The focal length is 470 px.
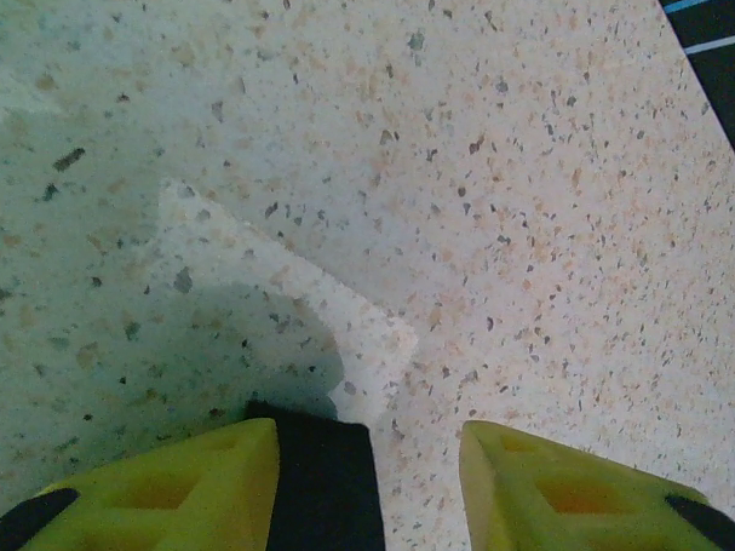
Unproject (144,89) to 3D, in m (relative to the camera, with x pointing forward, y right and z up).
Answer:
(0.076, -0.037, 0.031)

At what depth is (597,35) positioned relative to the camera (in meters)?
0.132

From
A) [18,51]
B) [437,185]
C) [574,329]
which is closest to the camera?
[18,51]

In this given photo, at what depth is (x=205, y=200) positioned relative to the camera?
8.4cm

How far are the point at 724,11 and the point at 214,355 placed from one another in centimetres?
17.2

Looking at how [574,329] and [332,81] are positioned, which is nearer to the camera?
[332,81]

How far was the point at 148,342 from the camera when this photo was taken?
8.3cm

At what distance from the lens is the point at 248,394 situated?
0.311ft

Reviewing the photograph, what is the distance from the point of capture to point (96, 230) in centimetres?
7.6

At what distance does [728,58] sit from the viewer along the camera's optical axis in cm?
15.1

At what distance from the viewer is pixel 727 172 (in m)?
0.185

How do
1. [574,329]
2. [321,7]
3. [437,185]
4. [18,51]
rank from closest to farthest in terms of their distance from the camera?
[18,51] < [321,7] < [437,185] < [574,329]

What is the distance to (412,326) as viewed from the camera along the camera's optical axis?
11.4 centimetres

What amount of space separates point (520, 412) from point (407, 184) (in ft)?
0.261

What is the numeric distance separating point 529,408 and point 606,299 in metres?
0.045

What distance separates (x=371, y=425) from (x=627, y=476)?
2.28 inches

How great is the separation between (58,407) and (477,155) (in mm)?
101

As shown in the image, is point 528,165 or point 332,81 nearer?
point 332,81

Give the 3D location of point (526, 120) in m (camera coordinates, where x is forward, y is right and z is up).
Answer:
(0.122, 0.041, 0.040)

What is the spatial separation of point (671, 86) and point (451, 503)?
15.0cm

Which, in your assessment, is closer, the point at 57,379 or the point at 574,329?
the point at 57,379

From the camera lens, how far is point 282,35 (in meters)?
0.086

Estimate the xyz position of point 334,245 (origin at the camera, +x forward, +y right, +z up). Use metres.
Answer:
(0.099, -0.007, 0.006)
